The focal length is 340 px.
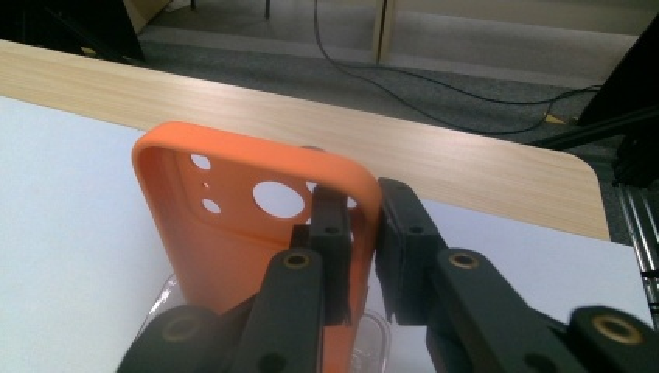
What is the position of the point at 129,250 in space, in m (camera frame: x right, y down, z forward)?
(-0.139, 0.045, 0.234)

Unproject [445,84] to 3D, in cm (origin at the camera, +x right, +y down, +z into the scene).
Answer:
(48.4, -42.0, 139.9)

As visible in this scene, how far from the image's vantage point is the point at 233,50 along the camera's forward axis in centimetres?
155.5

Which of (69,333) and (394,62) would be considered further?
(394,62)

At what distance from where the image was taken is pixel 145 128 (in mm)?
336

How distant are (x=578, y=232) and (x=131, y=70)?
0.475 metres

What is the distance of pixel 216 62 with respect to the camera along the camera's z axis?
151.0 centimetres

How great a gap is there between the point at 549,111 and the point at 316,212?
1.530m

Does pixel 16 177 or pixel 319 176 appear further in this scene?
pixel 16 177

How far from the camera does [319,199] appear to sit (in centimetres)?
8.3

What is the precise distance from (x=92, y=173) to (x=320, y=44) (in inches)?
56.79

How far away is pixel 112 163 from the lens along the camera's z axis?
27.8 cm

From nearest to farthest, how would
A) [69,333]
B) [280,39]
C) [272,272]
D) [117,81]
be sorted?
[272,272] → [69,333] → [117,81] → [280,39]

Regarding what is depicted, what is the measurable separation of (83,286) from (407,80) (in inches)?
54.90

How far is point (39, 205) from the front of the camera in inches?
10.07

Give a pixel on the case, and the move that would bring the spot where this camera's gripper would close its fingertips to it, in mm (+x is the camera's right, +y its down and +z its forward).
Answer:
[233,233], offset (-38, 8, -8)

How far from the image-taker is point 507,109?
131.6 cm

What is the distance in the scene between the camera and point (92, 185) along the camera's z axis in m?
0.266
